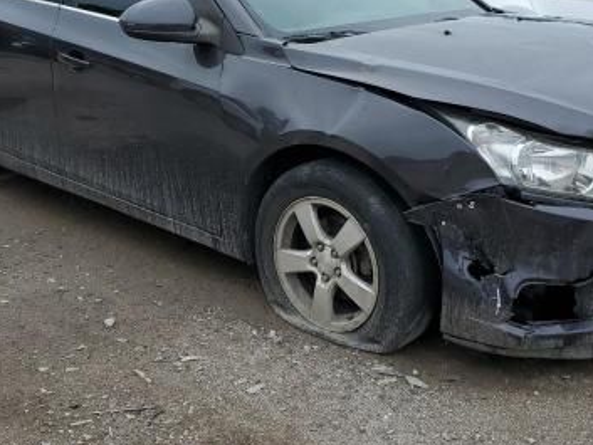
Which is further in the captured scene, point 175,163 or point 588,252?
point 175,163

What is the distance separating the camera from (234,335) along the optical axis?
3.66 m

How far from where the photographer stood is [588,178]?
299 cm

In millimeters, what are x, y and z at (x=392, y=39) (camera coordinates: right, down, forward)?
(373, -714, 3617)

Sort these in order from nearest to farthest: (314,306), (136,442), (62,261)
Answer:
(136,442) → (314,306) → (62,261)

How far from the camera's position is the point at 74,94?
435cm

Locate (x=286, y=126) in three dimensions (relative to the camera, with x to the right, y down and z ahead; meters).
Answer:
(-0.04, -0.35, 3.45)

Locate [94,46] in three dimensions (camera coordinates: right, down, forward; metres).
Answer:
(-0.92, -0.80, 4.21)

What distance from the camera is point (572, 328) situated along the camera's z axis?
306 centimetres

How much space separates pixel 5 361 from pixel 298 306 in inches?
43.3

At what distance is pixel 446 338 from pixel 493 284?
0.96 ft

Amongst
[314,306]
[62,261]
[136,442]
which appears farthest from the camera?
[62,261]

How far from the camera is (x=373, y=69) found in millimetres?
3301

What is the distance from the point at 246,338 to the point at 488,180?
1.18 meters

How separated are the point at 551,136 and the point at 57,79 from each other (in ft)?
8.08

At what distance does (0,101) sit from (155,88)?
133cm

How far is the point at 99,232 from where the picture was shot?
481 centimetres

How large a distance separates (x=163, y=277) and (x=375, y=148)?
1443 millimetres

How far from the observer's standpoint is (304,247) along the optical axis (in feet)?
11.8

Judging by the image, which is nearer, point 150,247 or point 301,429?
point 301,429

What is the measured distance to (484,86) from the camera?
3.09m

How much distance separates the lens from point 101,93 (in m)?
4.20
